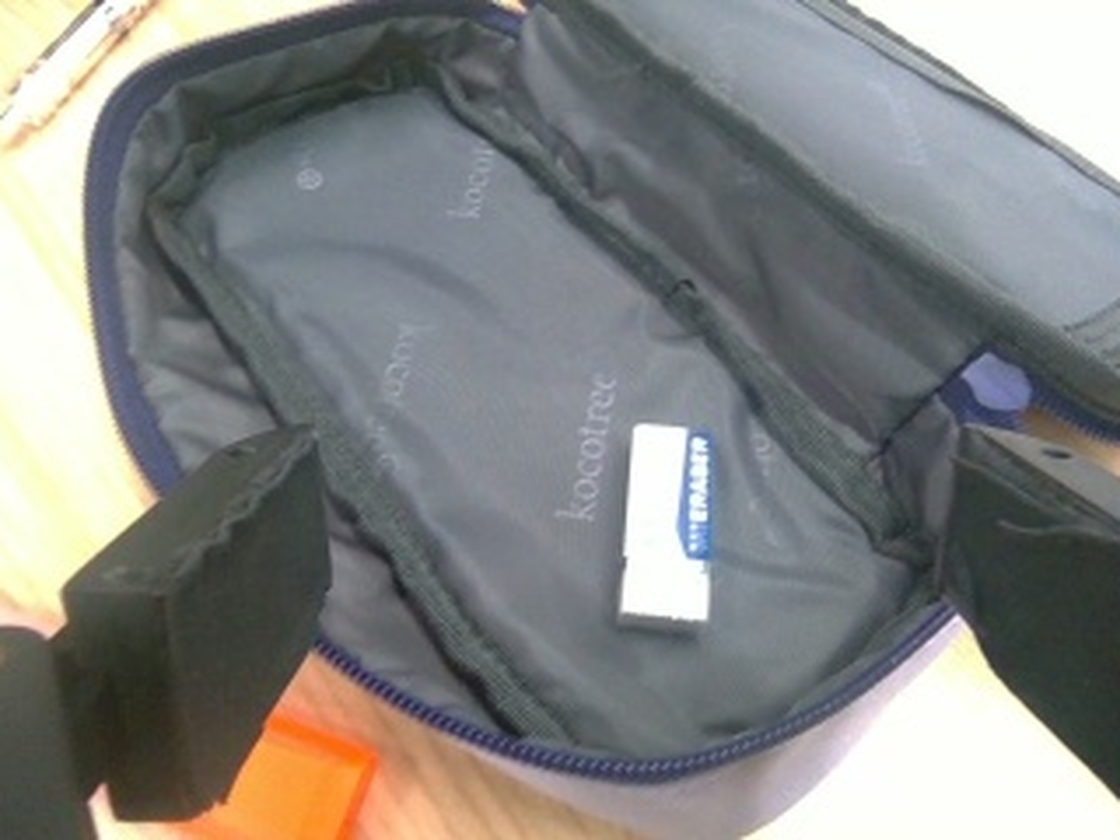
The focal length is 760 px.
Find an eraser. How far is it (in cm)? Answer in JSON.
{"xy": [666, 523], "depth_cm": 15.8}
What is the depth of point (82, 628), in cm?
6.3
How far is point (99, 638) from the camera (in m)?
0.06
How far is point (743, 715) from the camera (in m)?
0.15
